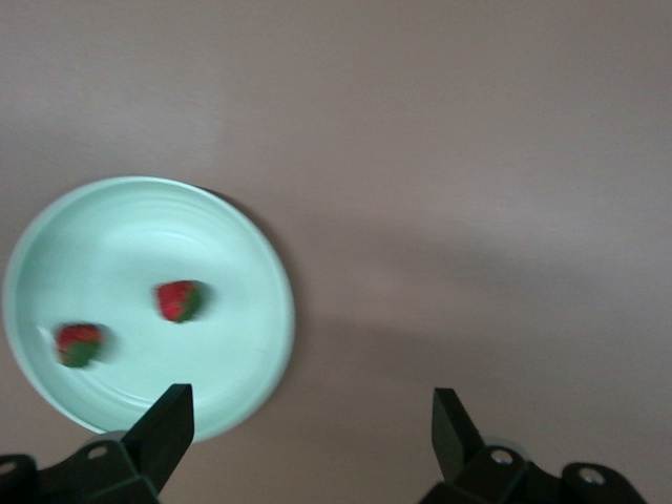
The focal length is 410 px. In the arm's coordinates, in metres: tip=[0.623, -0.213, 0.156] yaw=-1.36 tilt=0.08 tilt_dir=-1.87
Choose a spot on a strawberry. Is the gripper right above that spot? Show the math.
Strawberry: pixel (179, 298)
Going straight down, the gripper lands at: (312, 310)
Error right in the picture ≈ -0.093 m
Error up in the picture ≈ 0.019 m
Picture right, in the arm's axes = (cos(yaw), sin(yaw)) = (cos(-1.36), sin(-1.36)) = (0.209, -0.978)
Picture up, in the arm's axes = (-sin(yaw), cos(yaw)) = (0.978, 0.209)
Move = error right × picture right + error up × picture up = -0.093 × (0.209, -0.978) + 0.019 × (0.978, 0.209) = (-0.001, 0.095) m
New position = tip + move = (0.623, -0.213) + (-0.001, 0.095) = (0.622, -0.118) m
Length of the move = √((-0.001)² + 0.095²) = 0.095 m
Lined up (within 0.02 m)? 0.095 ≥ 0.02, so no
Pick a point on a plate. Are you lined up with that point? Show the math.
Plate: pixel (89, 261)
Going straight down, the gripper lands at: (312, 310)
Error right in the picture ≈ -0.163 m
Error up in the picture ≈ 0.044 m
Picture right, in the arm's axes = (cos(yaw), sin(yaw)) = (cos(-1.36), sin(-1.36)) = (0.209, -0.978)
Picture up, in the arm's axes = (-sin(yaw), cos(yaw)) = (0.978, 0.209)
Move = error right × picture right + error up × picture up = -0.163 × (0.209, -0.978) + 0.044 × (0.978, 0.209) = (0.009, 0.169) m
New position = tip + move = (0.623, -0.213) + (0.009, 0.169) = (0.632, -0.044) m
Length of the move = √(0.009² + 0.169²) = 0.169 m
Lined up (within 0.02 m)? 0.169 ≥ 0.02, so no
